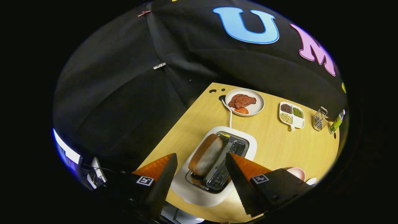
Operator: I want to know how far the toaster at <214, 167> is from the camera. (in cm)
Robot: 16.9cm
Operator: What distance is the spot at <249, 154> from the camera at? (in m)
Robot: 0.173m
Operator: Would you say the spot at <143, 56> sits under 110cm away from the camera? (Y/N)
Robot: Y
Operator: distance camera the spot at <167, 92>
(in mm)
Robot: 766mm
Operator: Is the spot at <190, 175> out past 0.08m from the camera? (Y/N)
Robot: Y
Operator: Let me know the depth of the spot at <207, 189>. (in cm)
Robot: 14.1cm
